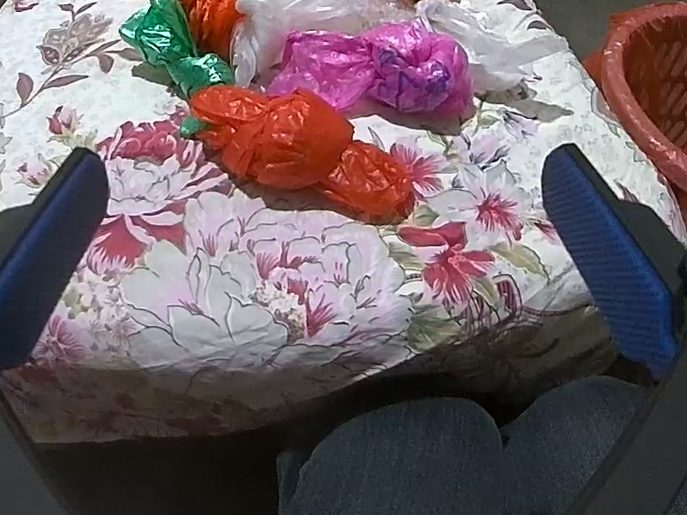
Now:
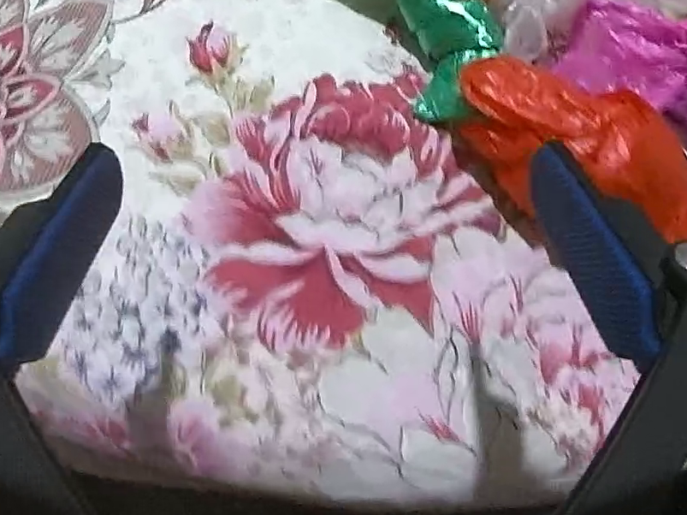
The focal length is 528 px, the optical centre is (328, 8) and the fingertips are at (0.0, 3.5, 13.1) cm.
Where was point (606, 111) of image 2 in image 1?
[272, 103]
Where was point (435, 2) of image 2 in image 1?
[184, 62]
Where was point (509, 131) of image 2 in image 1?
[217, 127]
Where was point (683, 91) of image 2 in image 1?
[371, 81]
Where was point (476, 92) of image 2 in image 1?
[196, 110]
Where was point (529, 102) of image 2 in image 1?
[223, 107]
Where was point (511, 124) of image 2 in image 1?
[217, 123]
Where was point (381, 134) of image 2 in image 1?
[158, 149]
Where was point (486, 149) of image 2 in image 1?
[211, 143]
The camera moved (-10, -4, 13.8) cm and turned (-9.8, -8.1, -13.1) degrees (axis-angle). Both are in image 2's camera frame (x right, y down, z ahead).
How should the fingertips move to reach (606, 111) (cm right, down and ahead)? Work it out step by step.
Match in image 1: (272, 103)
Lens distortion: too large to triangulate
Estimated depth ≈ 17.9 cm
Right of the camera ≈ 10.6 cm
Down from the camera ≈ 3.9 cm
From the fingertips = (right, down, depth) - fingertips = (10.6, 3.9, 17.9) - (0.0, 3.5, 13.1) = (10.6, 0.4, 4.8) cm
Is that point where the fingertips would close? no
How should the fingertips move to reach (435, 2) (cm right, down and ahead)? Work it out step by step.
Match in image 1: (184, 62)
Lens distortion: small
With the camera's turn undone = (184, 62) rotated by (9.8, 8.1, 13.1) degrees = (263, -53)
Disparity in x = 263 - 435 = -172 px
Pixels from centre = 263 - 328 = -65 px
Depth = (focal length × move right - pixels from centre × move ahead) / disparity = (528 × (-10) - (-65) × 13.8) / (-172) = (-5280 - (-897)) / (-172) = -4383 / (-172) = 25.5 cm
Right of the camera = (x - centre x) × depth / focal length = (435 - 328) × 25.5 / 528 = 5.2 cm
Down from the camera = (y - centre y) × depth / focal length = (2 - 8) × 25.5 / 528 = -0.3 cm
From the fingertips = (right, down, depth) - fingertips = (5.2, -0.3, 25.5) - (0.0, 3.5, 13.1) = (5.2, -3.8, 12.4) cm
Is that point where the fingertips would close? no
